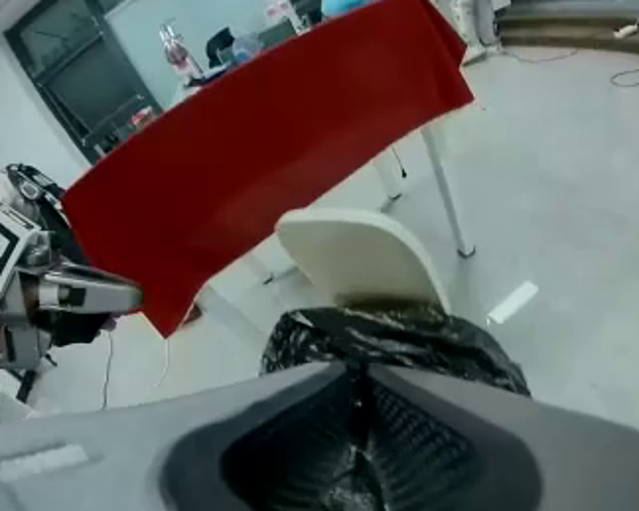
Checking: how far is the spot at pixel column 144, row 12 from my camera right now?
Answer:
228.2 cm.
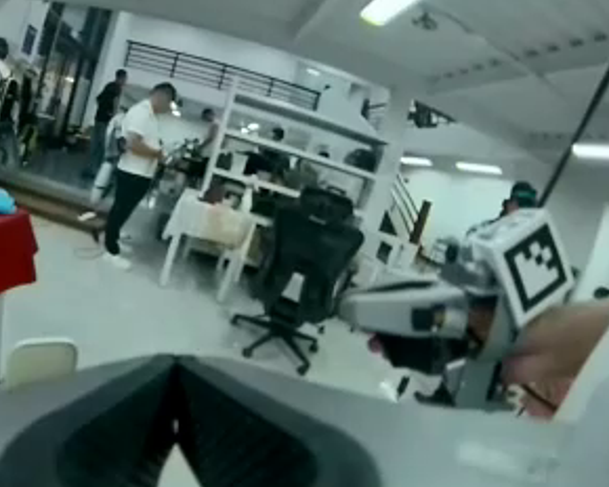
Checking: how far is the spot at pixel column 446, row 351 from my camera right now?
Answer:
31.5 cm.
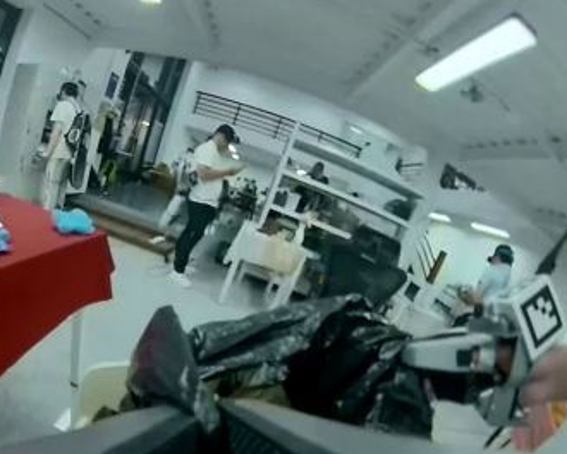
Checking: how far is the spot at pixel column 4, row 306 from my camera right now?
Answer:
35.4 cm.
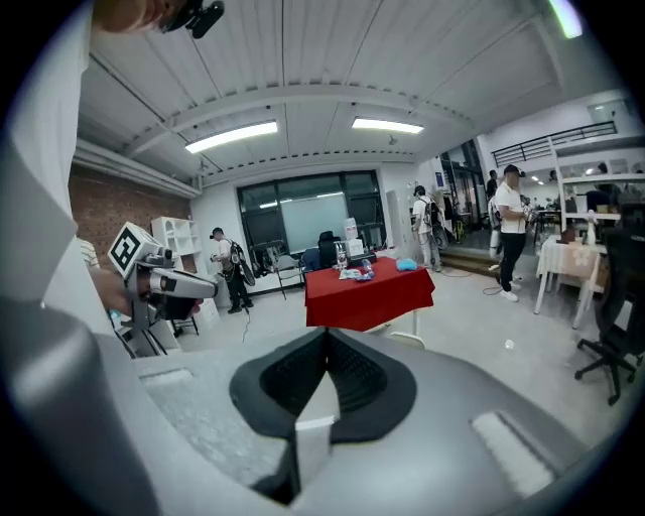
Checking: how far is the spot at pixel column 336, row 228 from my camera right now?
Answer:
393.3 cm.
